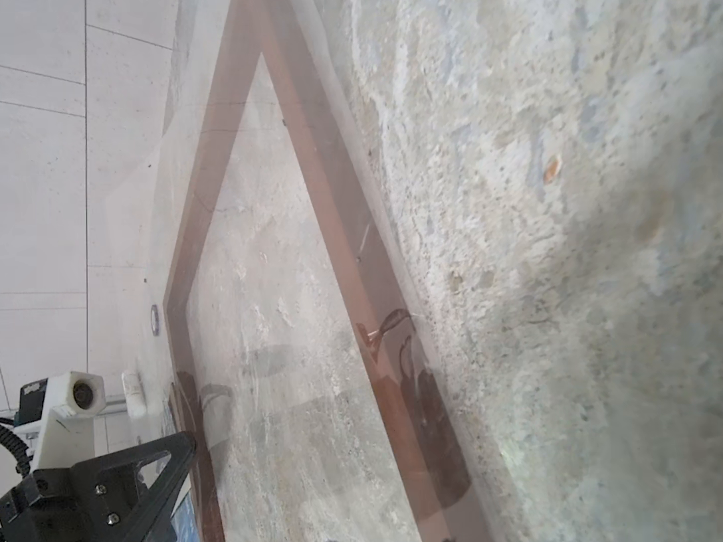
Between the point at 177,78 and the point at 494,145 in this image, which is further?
the point at 177,78

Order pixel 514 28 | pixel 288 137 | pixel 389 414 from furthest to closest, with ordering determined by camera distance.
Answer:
1. pixel 288 137
2. pixel 389 414
3. pixel 514 28

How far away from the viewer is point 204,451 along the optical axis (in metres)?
0.417

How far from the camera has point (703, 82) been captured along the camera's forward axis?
0.277 ft

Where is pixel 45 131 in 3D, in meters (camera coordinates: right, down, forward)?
(-0.340, -0.139, 0.534)

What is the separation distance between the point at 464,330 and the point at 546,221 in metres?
0.041

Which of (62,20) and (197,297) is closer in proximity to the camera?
(197,297)

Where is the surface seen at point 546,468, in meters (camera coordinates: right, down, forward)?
(0.049, 0.049, 0.111)

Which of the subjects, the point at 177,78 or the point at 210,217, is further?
the point at 177,78

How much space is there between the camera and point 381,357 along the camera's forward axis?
153mm

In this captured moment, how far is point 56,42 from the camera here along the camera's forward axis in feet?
1.563

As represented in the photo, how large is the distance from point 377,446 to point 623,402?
0.350 feet

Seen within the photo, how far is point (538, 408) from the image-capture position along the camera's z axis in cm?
11.4

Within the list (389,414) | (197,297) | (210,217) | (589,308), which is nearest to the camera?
(589,308)

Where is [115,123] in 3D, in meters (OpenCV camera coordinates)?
(-0.275, -0.153, 0.550)

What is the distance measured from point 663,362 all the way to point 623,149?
44 mm

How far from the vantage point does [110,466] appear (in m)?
0.319

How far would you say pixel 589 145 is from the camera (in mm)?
104

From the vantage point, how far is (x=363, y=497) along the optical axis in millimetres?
187

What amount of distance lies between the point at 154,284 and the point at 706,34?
24.99 inches

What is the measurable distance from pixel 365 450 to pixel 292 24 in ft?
0.633

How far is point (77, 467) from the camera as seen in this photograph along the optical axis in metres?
0.318

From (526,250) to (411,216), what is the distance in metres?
0.051
